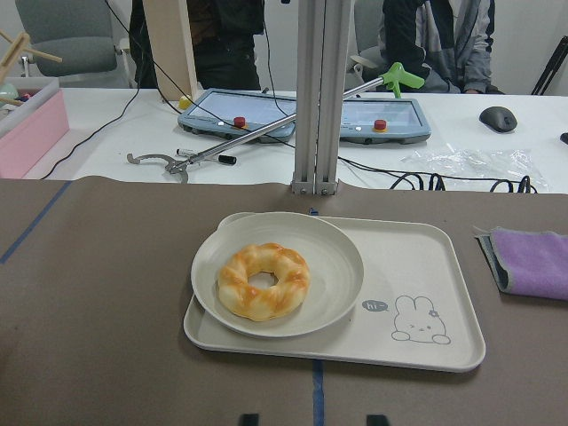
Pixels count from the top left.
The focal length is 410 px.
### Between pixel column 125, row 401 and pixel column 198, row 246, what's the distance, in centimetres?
21.5 cm

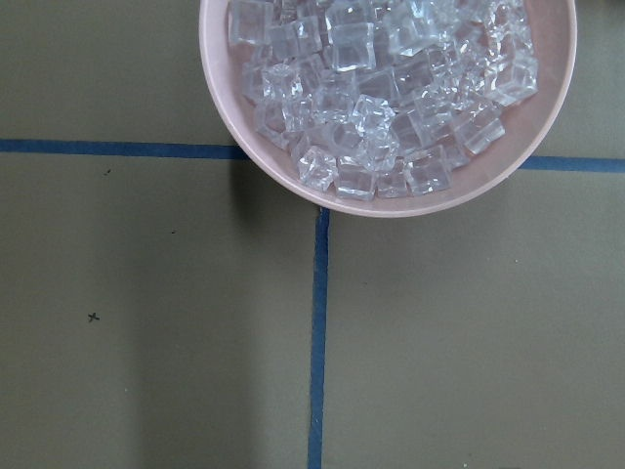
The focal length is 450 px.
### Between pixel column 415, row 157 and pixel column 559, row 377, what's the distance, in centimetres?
20.5 cm

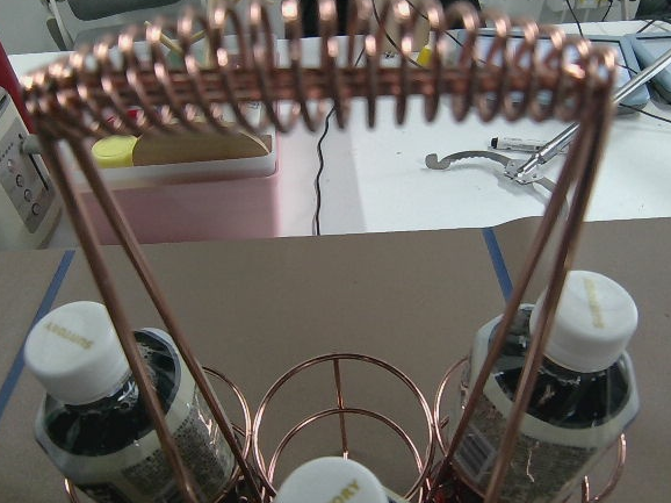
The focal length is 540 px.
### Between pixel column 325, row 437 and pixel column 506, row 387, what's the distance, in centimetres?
20.9 cm

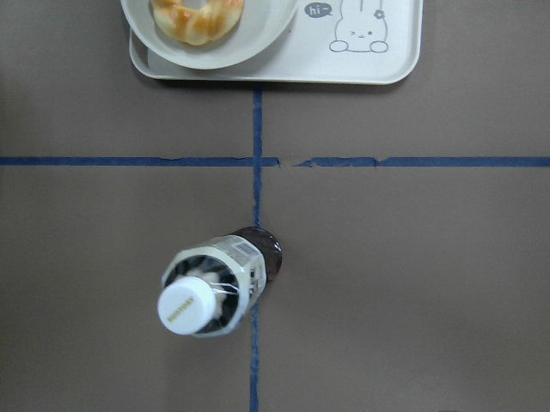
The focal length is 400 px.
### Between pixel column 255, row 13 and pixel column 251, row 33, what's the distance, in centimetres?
2.2 cm

